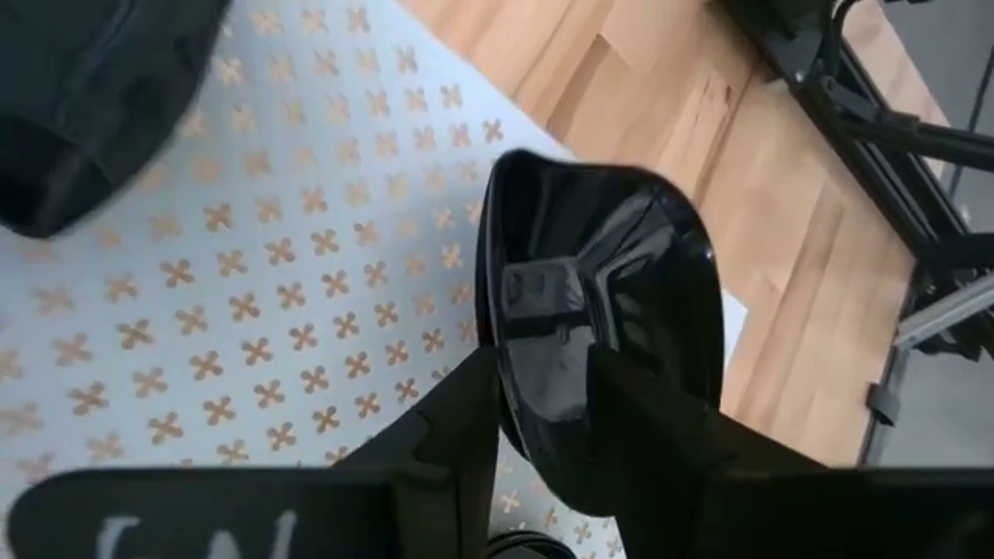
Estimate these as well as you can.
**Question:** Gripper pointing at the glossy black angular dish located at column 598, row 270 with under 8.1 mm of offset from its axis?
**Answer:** nope

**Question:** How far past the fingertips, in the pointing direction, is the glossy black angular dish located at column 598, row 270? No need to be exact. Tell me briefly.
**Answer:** Something like 40 mm.

